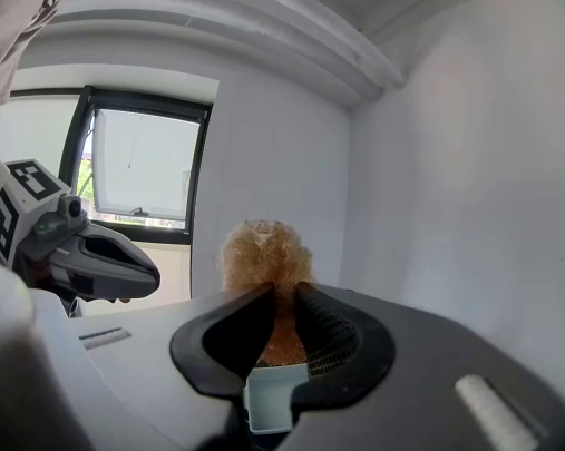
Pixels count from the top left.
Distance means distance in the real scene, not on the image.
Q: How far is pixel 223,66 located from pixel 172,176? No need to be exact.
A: 84 cm.
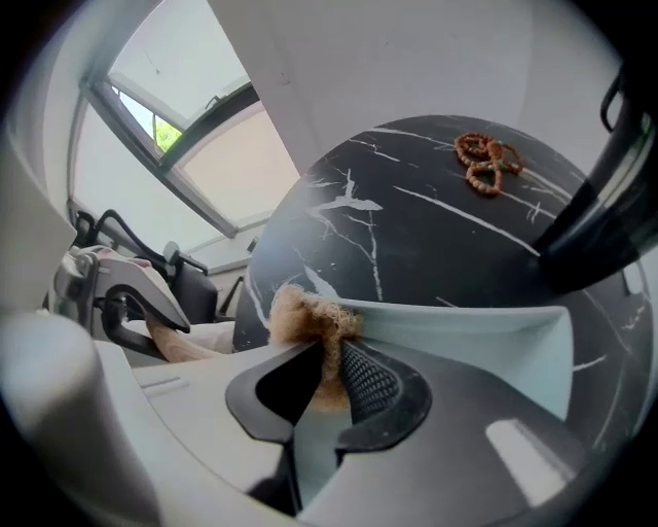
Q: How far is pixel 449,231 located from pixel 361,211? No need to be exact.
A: 9 cm.
